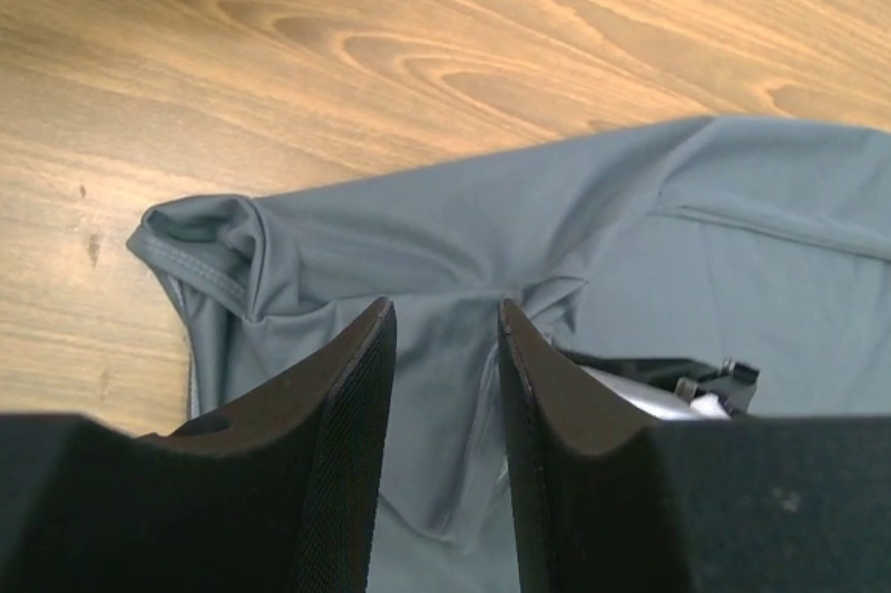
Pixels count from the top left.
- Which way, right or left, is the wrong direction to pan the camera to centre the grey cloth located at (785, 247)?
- Left
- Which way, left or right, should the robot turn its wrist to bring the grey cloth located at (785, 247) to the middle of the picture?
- Right
